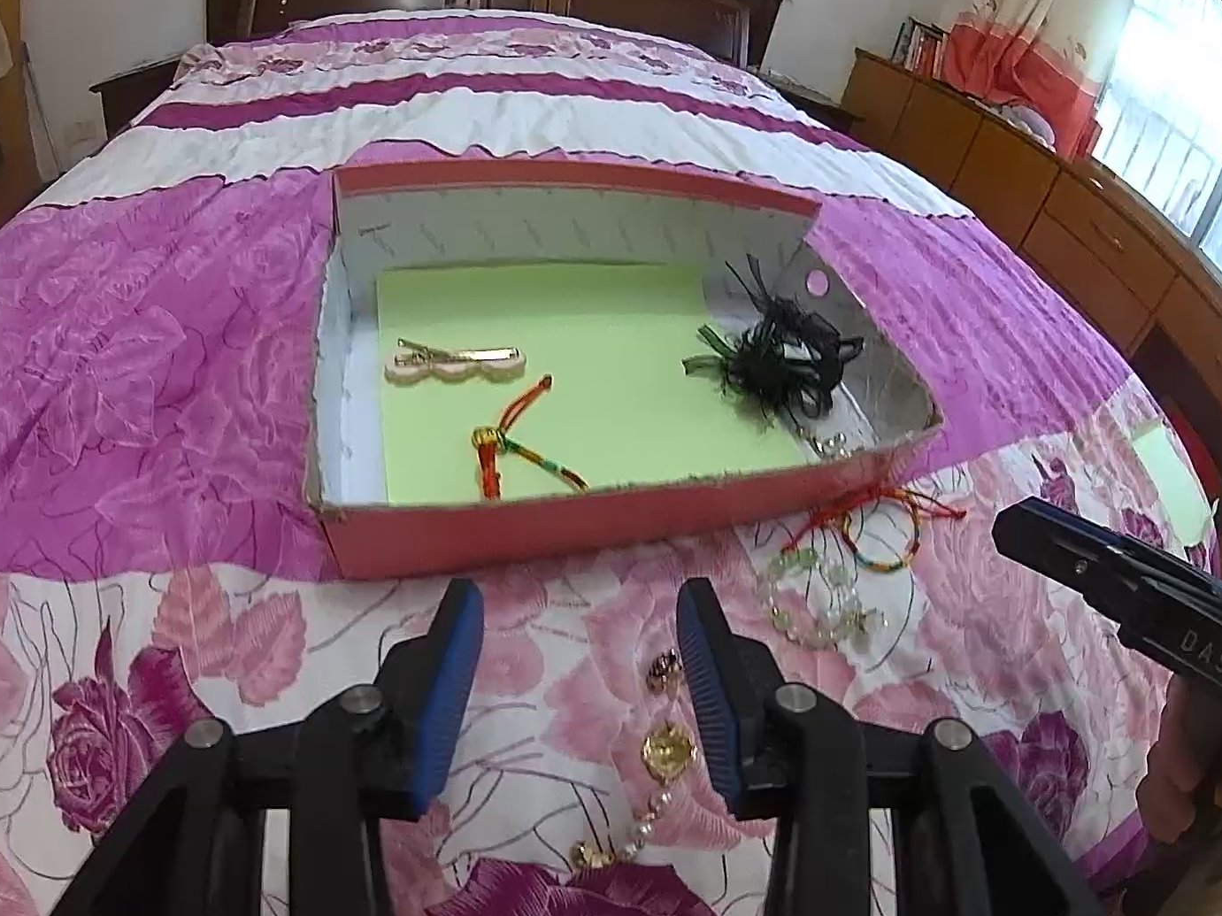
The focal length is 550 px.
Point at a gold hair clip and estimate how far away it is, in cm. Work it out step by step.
Location: (418, 359)
Edge pixels: (388, 361), (525, 361)
Size in the image = 525 - 388 = 137 px
True size ≈ 6.5 cm
Depth = focal length × true size / size in the image = 550 × 6.5 / 137 = 26.1 cm
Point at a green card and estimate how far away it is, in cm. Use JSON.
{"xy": [619, 415], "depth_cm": 25.3}
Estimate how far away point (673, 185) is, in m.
0.255
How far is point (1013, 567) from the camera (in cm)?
22.9
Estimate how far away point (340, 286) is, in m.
0.237
